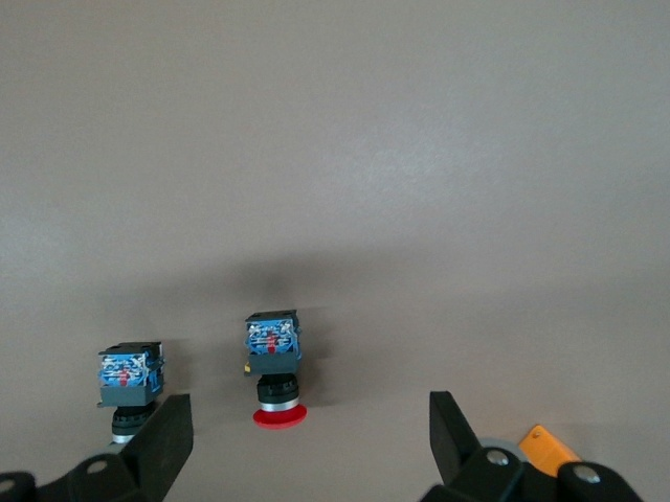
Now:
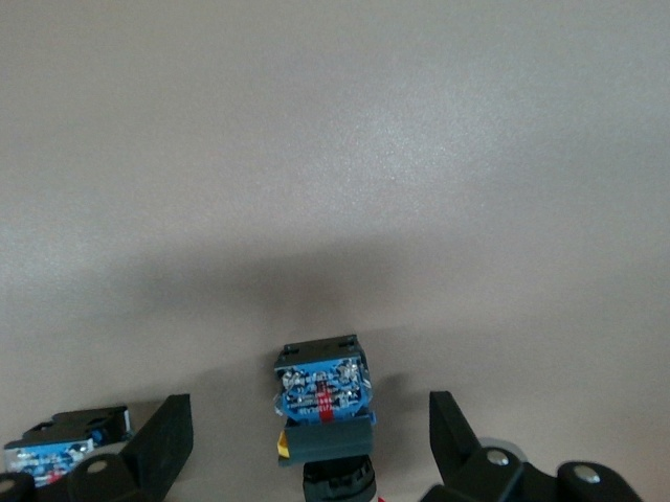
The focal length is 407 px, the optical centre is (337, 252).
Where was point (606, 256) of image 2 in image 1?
[442, 274]
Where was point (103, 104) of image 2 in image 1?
[161, 168]
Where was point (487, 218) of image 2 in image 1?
[374, 247]
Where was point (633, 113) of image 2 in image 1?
[461, 194]
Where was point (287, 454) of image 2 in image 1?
[249, 370]
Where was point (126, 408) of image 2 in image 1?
[160, 343]
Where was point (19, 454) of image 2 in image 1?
[105, 358]
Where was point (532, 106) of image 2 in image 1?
[402, 186]
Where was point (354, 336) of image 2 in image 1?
[294, 310]
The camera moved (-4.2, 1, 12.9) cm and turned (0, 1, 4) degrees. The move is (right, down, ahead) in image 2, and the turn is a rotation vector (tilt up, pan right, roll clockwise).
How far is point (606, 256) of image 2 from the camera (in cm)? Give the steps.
Match in image 1: (442, 274)
Lens distortion: small
With the camera's turn undone = (442, 274) rotated by (0, -1, -4) degrees = (436, 267)
Shift in x = 436 - 606 = -170 px
Pixels from centre = 436 - 337 = 99 px
Depth = (focal length · move right - pixels from centre · move ahead) / shift = (407 · (-4.2) - 99 · 12.9) / (-170) = (-1709.4 - 1277.1) / (-170) = -2986.5 / (-170) = 17.6 cm
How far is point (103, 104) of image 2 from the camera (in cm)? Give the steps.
Match in image 1: (161, 168)
Lens distortion: small
With the camera's turn undone = (161, 168) rotated by (0, -1, -4) degrees = (147, 180)
Shift in y = 180 - 104 = 76 px
Pixels from centre = 180 - 252 = -72 px
Depth = (focal length · move down - pixels from centre · move ahead) / shift = (407 · 1 - (-72) · 12.9) / 76 = (407 - (-928.8)) / 76 = 1335.8 / 76 = 17.6 cm
